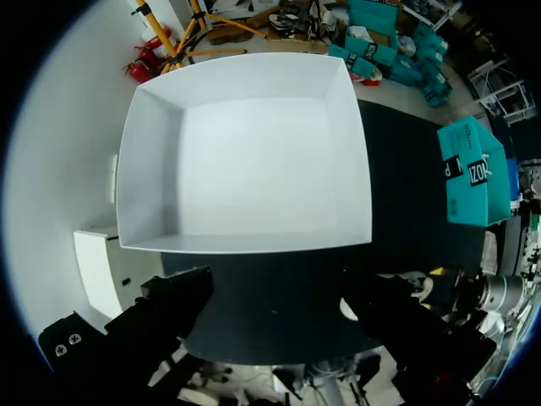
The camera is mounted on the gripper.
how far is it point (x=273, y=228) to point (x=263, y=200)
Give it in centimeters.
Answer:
Approx. 5.7 centimeters
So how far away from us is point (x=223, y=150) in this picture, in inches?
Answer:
Approx. 13.4 inches
